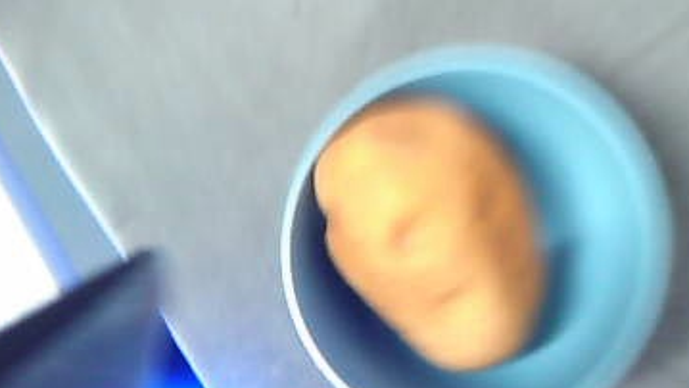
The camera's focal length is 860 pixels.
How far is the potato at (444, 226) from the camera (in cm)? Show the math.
Actual span ≈ 6.4 cm
Opposite edges: (363, 298), (513, 166)
Apparent span = sqrt((513 - 363)^2 + (298 - 166)^2) = 200 px
Distance = focal length * actual span / apparent span = 860 * 6.4 / 200 = 27.5 cm
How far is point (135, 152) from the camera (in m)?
0.346
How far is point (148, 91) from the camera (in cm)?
35.1
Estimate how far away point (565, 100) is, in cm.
28.8
